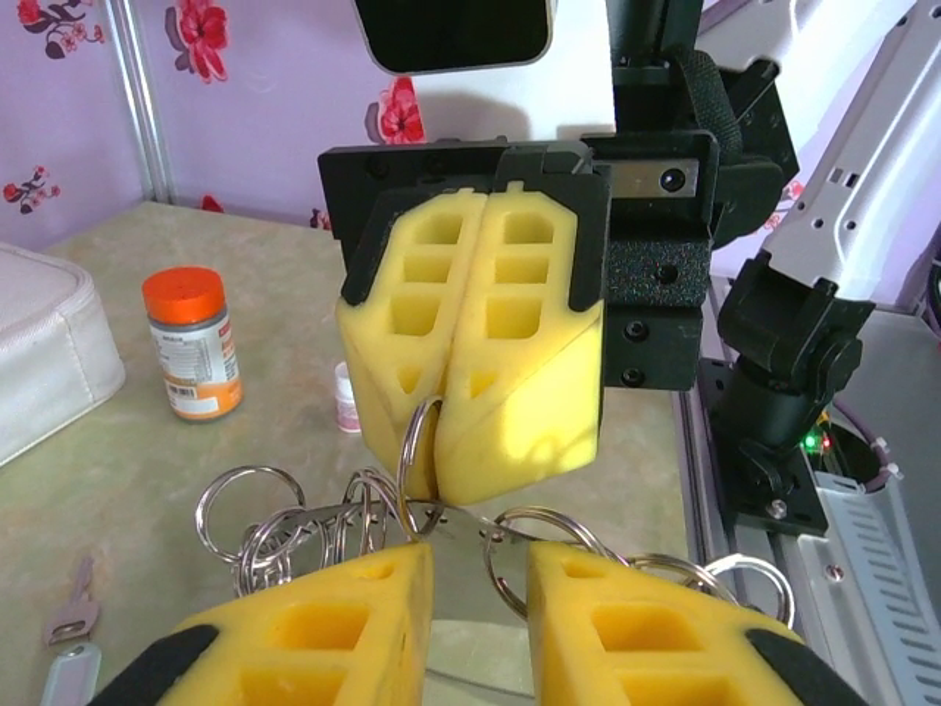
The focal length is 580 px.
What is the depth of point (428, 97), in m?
0.149
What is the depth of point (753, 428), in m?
0.434
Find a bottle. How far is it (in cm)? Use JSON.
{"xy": [184, 297], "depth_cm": 38.8}
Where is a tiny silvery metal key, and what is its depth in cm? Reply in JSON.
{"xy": [74, 621], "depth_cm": 30.5}
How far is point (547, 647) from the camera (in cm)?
7.2
